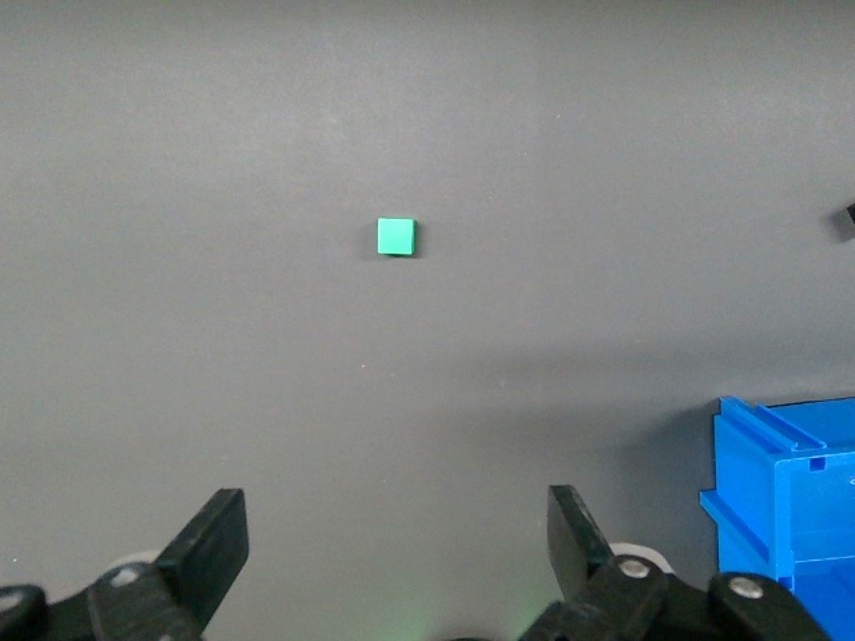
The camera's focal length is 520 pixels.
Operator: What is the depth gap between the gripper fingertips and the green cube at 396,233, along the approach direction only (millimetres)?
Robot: 380 millimetres
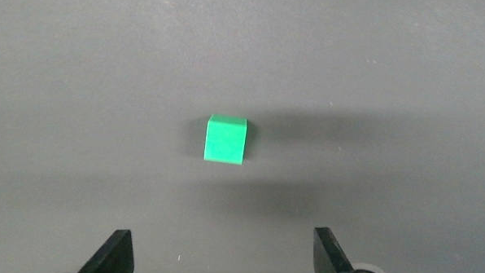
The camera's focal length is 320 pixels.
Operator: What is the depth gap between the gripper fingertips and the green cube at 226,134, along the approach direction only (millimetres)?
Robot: 128 millimetres
